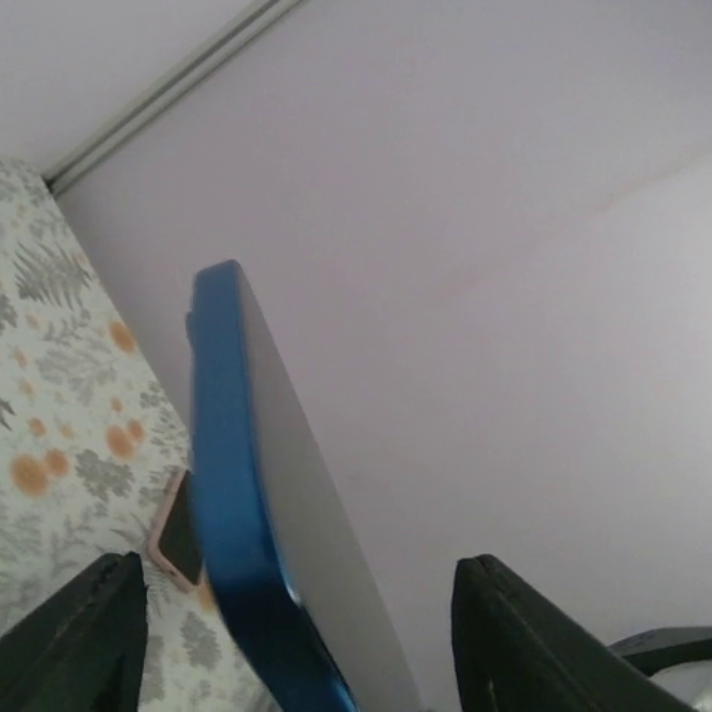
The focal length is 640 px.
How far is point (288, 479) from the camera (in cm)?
8.3
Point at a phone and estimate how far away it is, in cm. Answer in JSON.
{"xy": [174, 555], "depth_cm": 68.2}
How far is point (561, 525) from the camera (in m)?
0.804
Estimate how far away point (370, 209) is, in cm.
81.6
